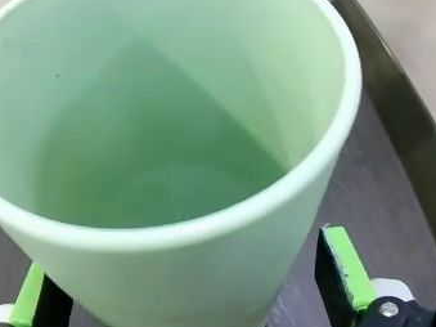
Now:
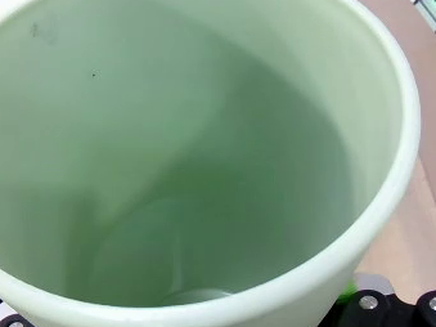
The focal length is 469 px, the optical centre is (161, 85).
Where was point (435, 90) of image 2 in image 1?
out of view
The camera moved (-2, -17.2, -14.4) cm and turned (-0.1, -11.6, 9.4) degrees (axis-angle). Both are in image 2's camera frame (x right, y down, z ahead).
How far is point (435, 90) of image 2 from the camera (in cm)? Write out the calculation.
In image 1: out of view, so can't triangulate
Estimated depth ≈ 49.8 cm
